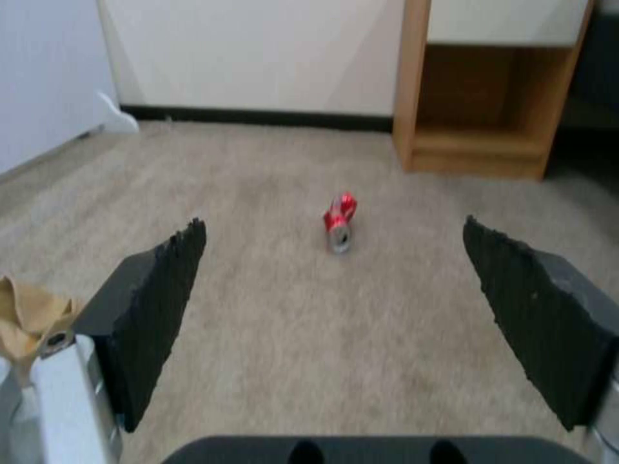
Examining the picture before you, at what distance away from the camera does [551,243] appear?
2.254 feet

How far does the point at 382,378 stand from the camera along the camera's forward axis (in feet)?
1.440

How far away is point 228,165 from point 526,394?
84.4cm

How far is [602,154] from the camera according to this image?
1063mm

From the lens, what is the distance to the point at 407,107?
958 mm

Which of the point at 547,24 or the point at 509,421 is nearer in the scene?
the point at 509,421

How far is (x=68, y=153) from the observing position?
1.031m

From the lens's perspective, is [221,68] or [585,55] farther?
[221,68]

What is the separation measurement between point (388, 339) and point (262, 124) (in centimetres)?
96.2

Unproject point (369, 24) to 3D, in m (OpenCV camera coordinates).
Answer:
(0.210, -0.549, 1.102)

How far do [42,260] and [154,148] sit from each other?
1.728ft

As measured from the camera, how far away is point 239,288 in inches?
22.55

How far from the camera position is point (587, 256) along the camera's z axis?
2.126ft

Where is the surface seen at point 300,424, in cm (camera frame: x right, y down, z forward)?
(-1.1, 18.0, 39.1)

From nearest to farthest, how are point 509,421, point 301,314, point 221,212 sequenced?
point 509,421 < point 301,314 < point 221,212

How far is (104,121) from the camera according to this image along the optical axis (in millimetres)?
1205

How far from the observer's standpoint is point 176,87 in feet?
4.132

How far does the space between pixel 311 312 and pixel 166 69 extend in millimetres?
1080

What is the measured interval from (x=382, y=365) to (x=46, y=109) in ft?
3.777

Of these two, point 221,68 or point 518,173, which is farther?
point 221,68

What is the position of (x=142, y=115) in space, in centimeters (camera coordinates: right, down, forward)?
(-70.2, -37.2, 131.7)

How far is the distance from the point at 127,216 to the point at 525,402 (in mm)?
818

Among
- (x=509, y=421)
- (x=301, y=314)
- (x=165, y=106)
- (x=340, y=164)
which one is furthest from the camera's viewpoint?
(x=165, y=106)
